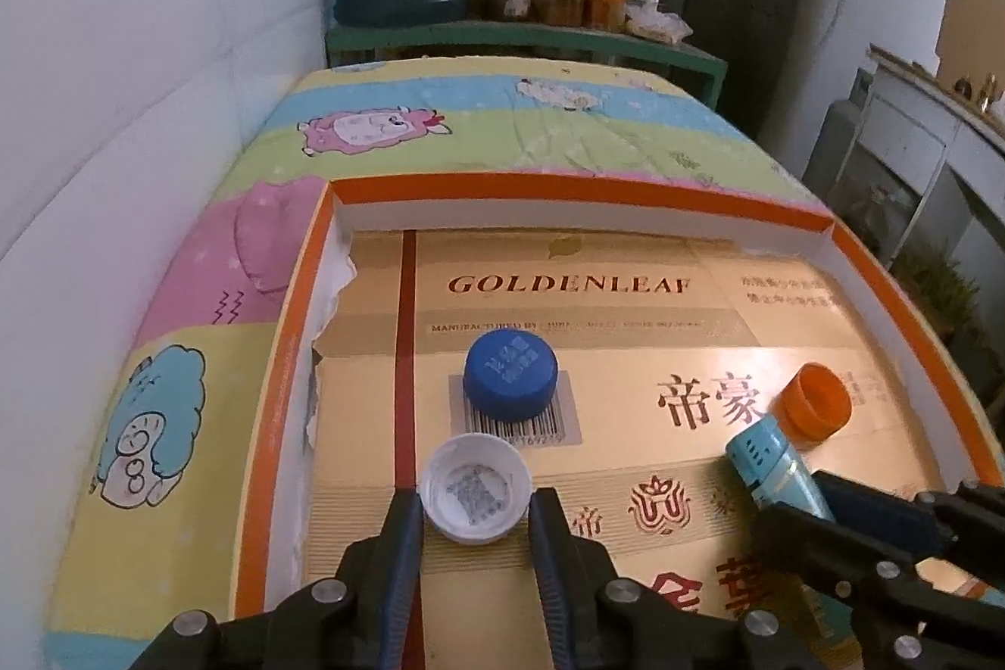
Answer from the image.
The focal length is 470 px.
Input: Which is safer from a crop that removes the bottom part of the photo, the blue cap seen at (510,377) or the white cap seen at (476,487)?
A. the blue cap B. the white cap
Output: A
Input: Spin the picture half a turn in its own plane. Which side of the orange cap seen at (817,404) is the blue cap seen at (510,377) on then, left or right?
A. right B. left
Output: A
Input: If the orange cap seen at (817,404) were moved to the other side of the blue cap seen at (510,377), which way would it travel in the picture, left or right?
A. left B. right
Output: A
